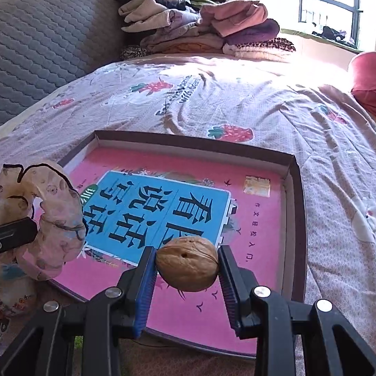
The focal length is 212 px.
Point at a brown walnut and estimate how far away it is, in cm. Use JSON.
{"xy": [186, 263], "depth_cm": 10.0}
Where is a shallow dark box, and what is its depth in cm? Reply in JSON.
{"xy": [295, 204], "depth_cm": 19.7}
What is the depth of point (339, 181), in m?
0.24
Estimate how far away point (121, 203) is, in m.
0.23
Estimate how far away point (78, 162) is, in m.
0.29
